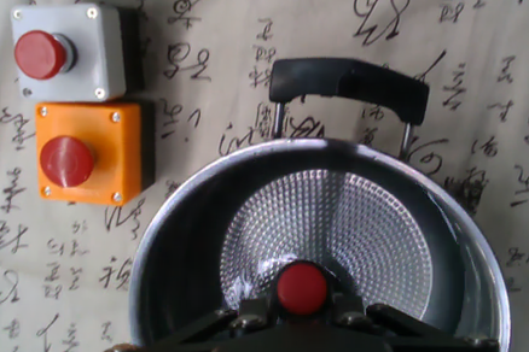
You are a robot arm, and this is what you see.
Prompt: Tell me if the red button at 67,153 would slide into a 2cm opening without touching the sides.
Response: nope

